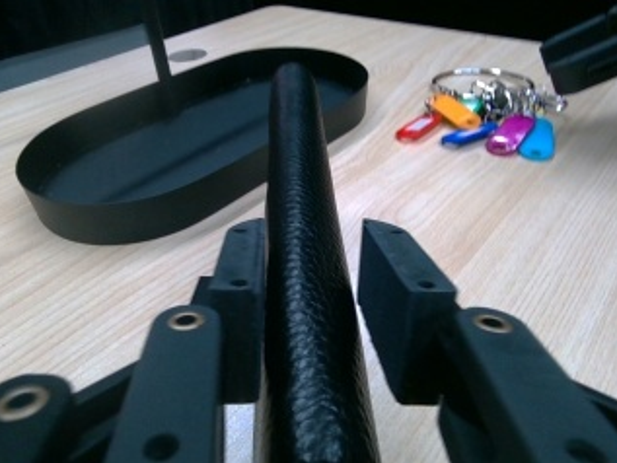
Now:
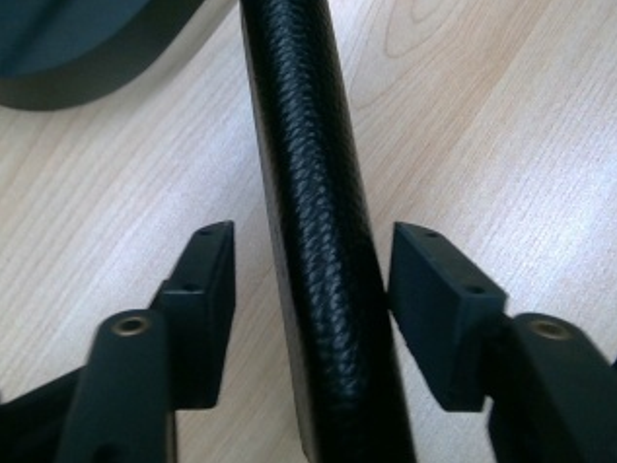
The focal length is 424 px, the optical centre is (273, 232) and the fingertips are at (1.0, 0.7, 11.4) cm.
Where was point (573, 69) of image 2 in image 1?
[527, 262]
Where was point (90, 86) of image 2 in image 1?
[138, 228]
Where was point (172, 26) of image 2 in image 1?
[215, 201]
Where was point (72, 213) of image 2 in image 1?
[82, 315]
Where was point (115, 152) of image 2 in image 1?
[139, 277]
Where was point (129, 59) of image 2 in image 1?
[175, 214]
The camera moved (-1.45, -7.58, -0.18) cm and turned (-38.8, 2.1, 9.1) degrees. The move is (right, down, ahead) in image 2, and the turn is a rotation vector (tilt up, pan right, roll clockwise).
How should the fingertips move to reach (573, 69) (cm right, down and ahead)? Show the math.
Same point in image 1: (527, 262)
Lens distortion: small
Corrected for the turn = (527, 262) rotated by (38.8, -2.1, -9.1) degrees = (542, -113)
Shift in y = -113 − 69 = -182 px
Pixels from centre = -113 − 232 = -345 px
Depth = (focal length × move down − pixels from centre × move ahead) ÷ shift = (424 × (-7.58) − (-345) × (-0.18)) ÷ (-182) = (-3213.92 − 62.1) ÷ (-182) = -3276.02 ÷ (-182) = 18.0 cm
Right of the camera ≈ 12.9 cm
Down from the camera ≈ -7.0 cm
From the fingertips = (right, down, depth) − fingertips = (12.9, -7.0, 18.0) − (1.0, 0.7, 11.4) = (11.9, -7.7, 6.6) cm
Between the fingers? no
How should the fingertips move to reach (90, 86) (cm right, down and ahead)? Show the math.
Same point in image 1: (138, 228)
Lens distortion: small
Corrected for the turn = (138, 228) rotated by (38.8, -2.1, -9.1) degrees = (55, -83)
Shift in y = -83 − 86 = -169 px
Pixels from centre = -83 − 232 = -315 px
Depth = (focal length × move down − pixels from centre × move ahead) ÷ shift = (424 × (-7.58) − (-315) × (-0.18)) ÷ (-169) = (-3213.92 − 56.7) ÷ (-169) = -3270.62 ÷ (-169) = 19.4 cm
Right of the camera = (x − centre x) × depth ÷ focal length = (90 − 273) × 19.4 ÷ 424 = -8.4 cm
Down from the camera = (y − centre y) × depth ÷ focal length = (86 − 232) × 19.4 ÷ 424 = -6.7 cm
From the fingertips = (right, down, depth) − fingertips = (-8.4, -6.7, 19.4) − (1.0, 0.7, 11.4) = (-9.4, -7.4, 8.0) cm
Between the fingers? no
